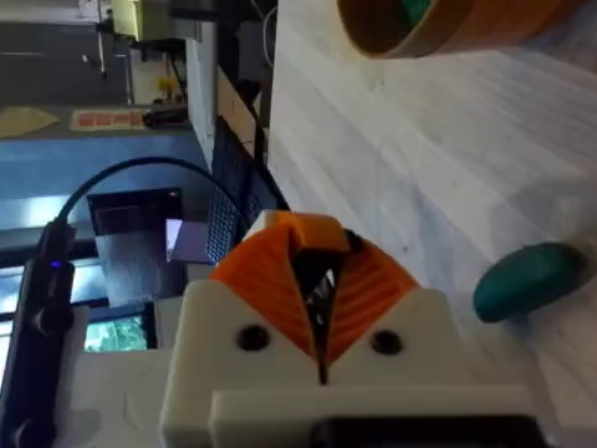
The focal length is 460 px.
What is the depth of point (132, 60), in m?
5.97
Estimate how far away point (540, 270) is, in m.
0.25
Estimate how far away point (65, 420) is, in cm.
25.9
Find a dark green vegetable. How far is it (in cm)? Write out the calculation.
Position in the image: (532, 276)
Opposite edges: (517, 250), (545, 305)
Size in pixels = sqrt((545 - 517)^2 + (305 - 250)^2) = 62 px
True size ≈ 3.4 cm
Depth = focal length * true size / size in pixels = 460 * 3.4 / 62 = 25.2 cm
